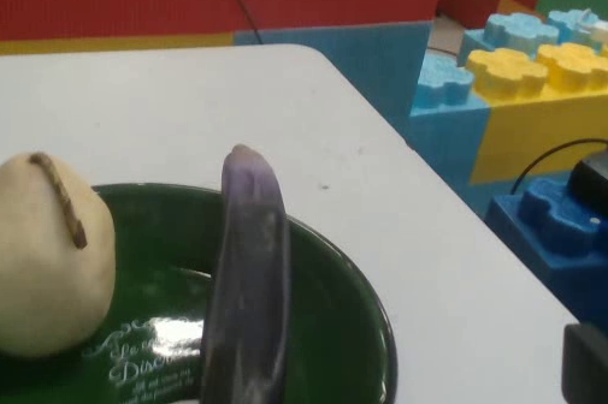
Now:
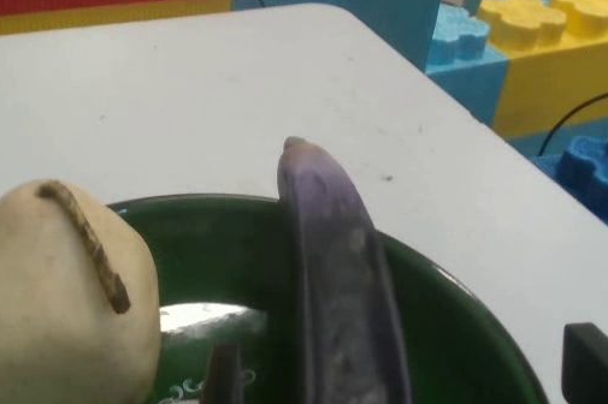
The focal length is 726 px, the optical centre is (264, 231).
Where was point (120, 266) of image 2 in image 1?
[83, 216]
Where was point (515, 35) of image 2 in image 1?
[499, 85]
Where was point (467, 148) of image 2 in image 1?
[396, 169]
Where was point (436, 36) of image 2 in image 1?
[422, 82]
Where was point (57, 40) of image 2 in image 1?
[69, 61]
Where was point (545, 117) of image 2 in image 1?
[526, 162]
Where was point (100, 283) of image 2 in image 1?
[66, 225]
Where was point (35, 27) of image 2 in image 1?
[57, 51]
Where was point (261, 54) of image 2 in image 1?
[239, 84]
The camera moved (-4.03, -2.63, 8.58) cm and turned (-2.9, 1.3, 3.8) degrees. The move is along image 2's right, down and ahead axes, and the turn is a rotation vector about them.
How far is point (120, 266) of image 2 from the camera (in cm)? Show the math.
In image 1: (83, 216)
Lens distortion: small
With the camera's turn undone = (83, 216) rotated by (2.9, -1.3, -3.8) degrees = (63, 192)
Disparity in y = 192 - 266 = -74 px
Pixels from centre = 192 - 231 = -39 px
Depth = (focal length * move down - pixels from centre * move ahead) / disparity = (726 * (-2.63) - (-39) * 8.58) / (-74) = (-1909.38 - (-334.62)) / (-74) = -1574.76 / (-74) = 21.3 cm
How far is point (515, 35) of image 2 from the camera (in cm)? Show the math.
In image 1: (499, 85)
Lens distortion: small
With the camera's turn undone = (499, 85) rotated by (2.9, -1.3, -3.8) degrees = (472, 33)
Disparity in x = 472 - 515 = -43 px
Pixels from centre = 472 - 264 = 208 px
Depth = (focal length * move right - pixels from centre * move ahead) / disparity = (726 * (-4.03) - 208 * 8.58) / (-43) = (-2925.78 - 1784.64) / (-43) = -4710.42 / (-43) = 109.5 cm
